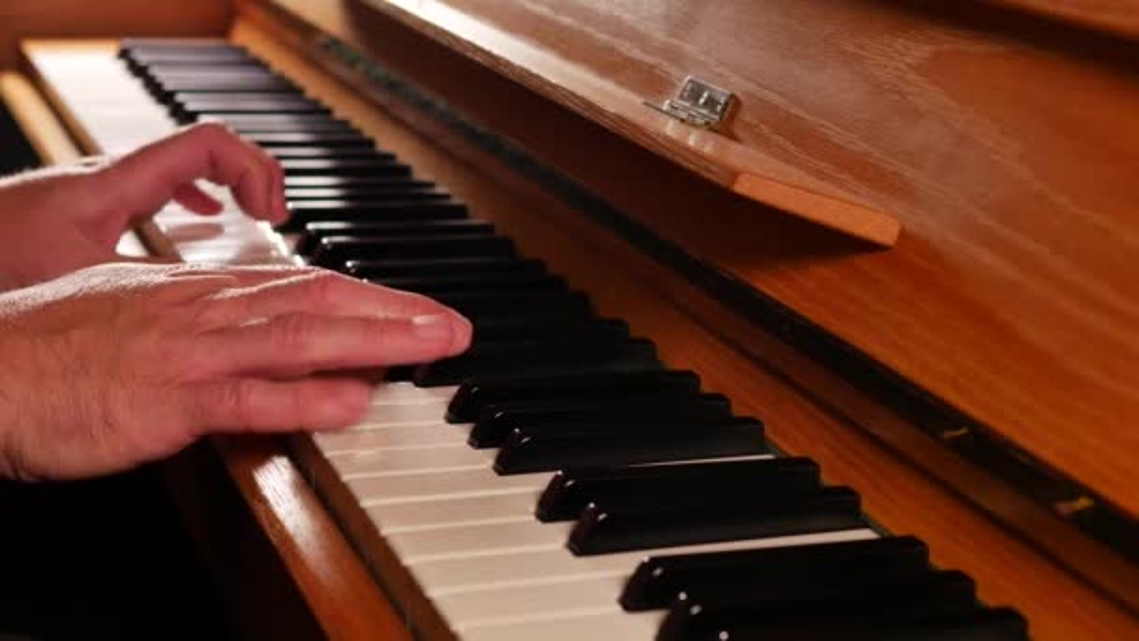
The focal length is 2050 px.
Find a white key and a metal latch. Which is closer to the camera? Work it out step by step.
White key: at (581, 566), depth ≈ 61.8 cm
Metal latch: at (697, 104), depth ≈ 76.0 cm
Comparison: 61.8 < 76.0
Answer: white key
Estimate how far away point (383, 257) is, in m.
0.856
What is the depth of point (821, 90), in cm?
72.0
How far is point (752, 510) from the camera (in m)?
0.648
